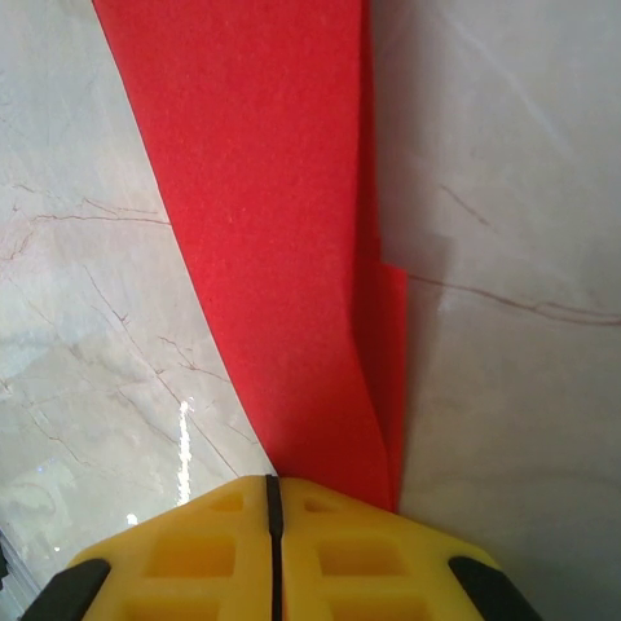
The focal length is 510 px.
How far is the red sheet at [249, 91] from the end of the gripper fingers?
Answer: 69 mm
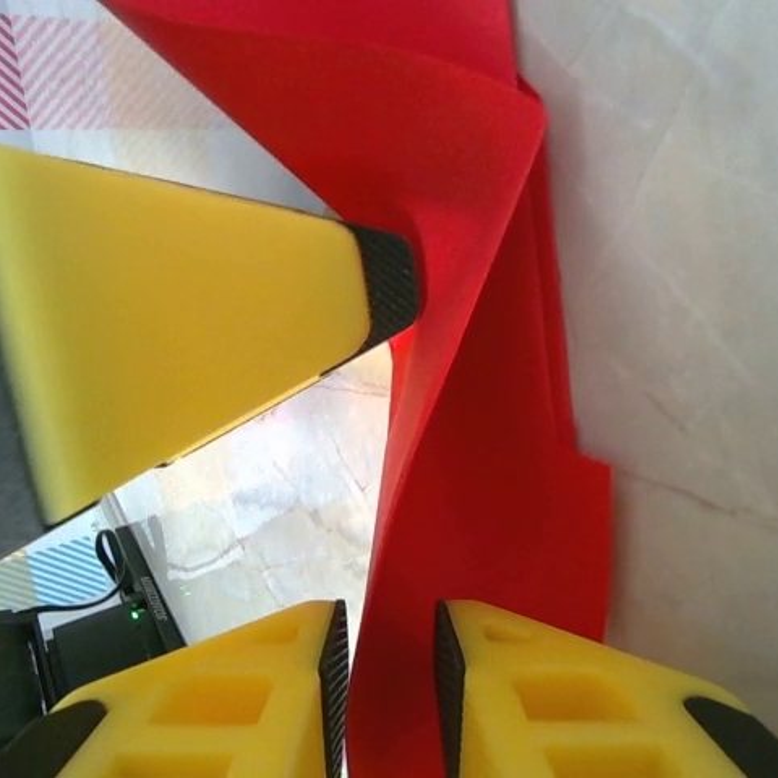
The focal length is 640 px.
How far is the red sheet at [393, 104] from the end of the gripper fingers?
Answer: 75 mm
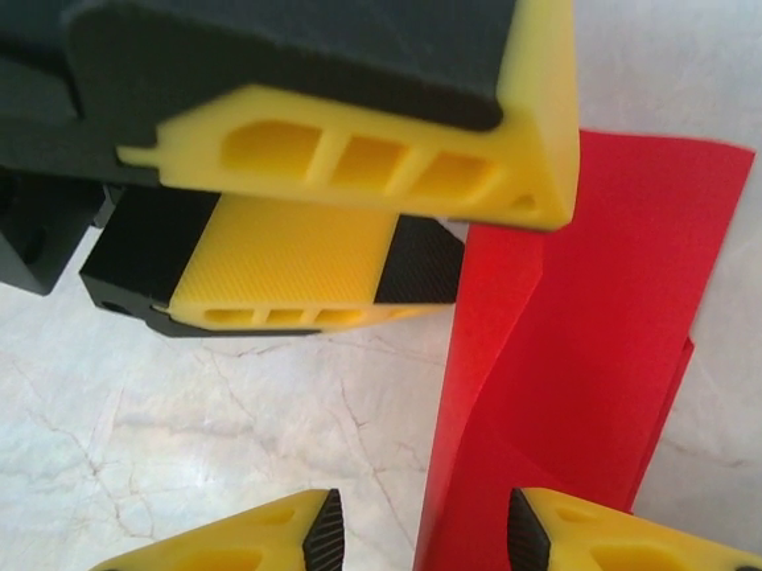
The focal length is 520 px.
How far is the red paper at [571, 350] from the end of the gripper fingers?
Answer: 60 mm
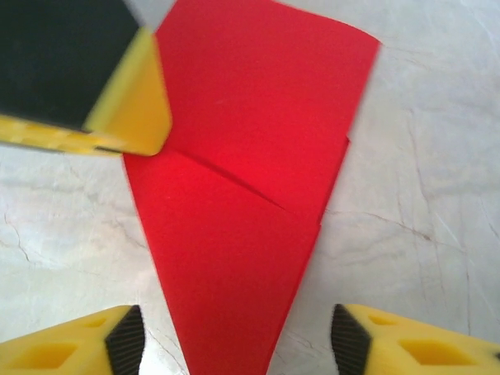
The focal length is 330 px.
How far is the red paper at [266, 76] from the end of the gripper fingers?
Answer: 117 mm
